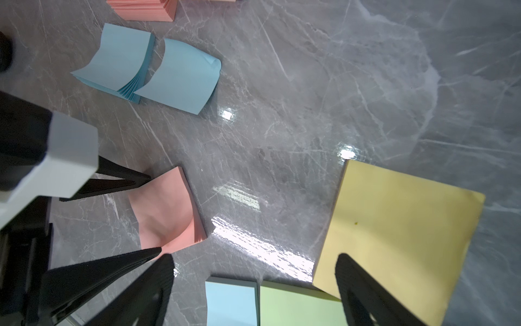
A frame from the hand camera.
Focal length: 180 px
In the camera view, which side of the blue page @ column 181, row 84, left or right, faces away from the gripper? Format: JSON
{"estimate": "left"}
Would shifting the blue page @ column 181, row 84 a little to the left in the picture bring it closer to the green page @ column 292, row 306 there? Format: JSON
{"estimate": "no"}
